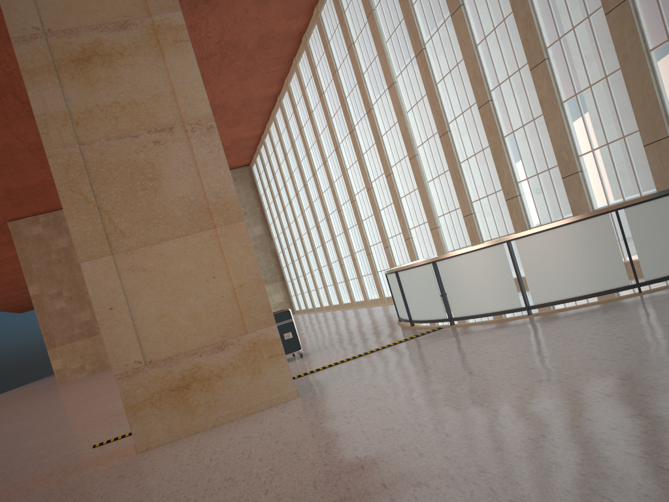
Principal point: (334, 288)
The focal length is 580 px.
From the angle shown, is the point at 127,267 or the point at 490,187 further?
the point at 490,187

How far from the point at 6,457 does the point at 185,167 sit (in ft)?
32.1

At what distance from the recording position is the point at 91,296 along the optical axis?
10.2 metres

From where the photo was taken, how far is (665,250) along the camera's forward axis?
10.8 metres

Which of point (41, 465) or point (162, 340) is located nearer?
point (162, 340)

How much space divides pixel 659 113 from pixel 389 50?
15198 millimetres

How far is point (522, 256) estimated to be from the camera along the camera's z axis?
40.0 feet

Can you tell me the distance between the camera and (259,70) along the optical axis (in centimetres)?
3995

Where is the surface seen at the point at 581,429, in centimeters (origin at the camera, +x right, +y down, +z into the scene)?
(221, 126, 518)

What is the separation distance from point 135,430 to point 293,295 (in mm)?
53936

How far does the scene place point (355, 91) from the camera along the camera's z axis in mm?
31710

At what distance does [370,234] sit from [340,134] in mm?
6500

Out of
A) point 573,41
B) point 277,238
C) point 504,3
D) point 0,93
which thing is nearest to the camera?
point 573,41

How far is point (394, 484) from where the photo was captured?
523 cm

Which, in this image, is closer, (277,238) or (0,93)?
(0,93)

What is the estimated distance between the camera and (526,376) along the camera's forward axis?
7.56m

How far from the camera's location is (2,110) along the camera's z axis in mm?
34387

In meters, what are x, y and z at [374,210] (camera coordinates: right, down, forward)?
(2.34, -4.58, 33.64)

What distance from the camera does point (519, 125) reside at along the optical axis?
19.5 m

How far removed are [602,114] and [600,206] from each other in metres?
2.65

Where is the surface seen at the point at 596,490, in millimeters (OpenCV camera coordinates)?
(1813, 1396, 4005)

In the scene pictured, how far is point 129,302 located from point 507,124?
588 inches

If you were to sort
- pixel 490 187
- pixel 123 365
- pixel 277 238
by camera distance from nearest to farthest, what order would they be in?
pixel 123 365 → pixel 490 187 → pixel 277 238
